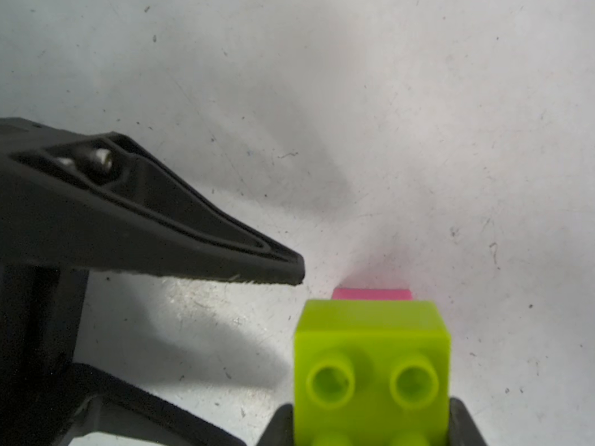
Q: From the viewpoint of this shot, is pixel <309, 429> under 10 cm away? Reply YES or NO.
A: YES
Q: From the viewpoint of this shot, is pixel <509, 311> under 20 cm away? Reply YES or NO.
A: YES
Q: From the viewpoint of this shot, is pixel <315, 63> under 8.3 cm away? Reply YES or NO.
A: NO
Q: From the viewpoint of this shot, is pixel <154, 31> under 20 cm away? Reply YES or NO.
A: YES
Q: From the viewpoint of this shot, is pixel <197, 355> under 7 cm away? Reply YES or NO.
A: NO
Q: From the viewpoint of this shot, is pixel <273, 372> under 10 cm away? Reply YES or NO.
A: NO
